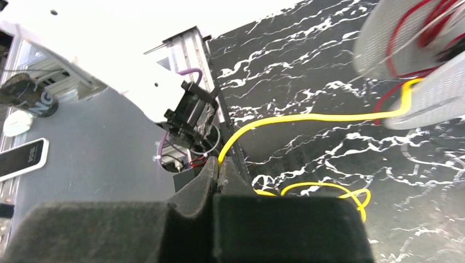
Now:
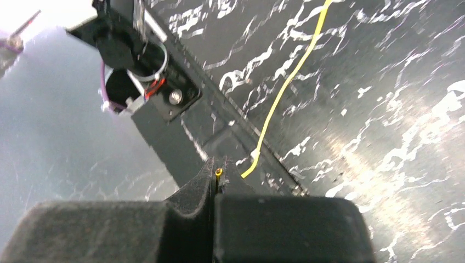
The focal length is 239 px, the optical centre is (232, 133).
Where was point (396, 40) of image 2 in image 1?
[415, 206]
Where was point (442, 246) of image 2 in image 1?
out of view
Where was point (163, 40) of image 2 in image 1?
[220, 121]
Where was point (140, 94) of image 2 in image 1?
[187, 160]
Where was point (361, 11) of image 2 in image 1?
[392, 167]
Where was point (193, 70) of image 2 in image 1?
[236, 158]
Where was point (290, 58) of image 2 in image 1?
[319, 183]
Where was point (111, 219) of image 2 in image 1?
on the gripper
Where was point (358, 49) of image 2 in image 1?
[379, 200]
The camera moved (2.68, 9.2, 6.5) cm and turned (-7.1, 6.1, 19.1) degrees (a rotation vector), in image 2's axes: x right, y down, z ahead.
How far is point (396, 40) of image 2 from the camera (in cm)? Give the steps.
Same point in image 1: (415, 206)
Lens distortion: small
Corrected for the turn = (415, 206) rotated by (7.1, -6.1, -19.1) degrees = (383, 117)
Parallax in y = 117 - 40 = 77 px
Pixels from centre = 117 - 133 = -16 px
Depth = (focal length × move down - pixels from centre × move ahead) / parallax = (239 × 9.2 - (-16) × 6.5) / 77 = (2198.8 - (-104)) / 77 = 2302.8 / 77 = 29.9 cm
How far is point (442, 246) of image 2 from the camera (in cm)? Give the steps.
Same point in image 1: out of view, so can't triangulate
Estimated depth ≈ 23.5 cm
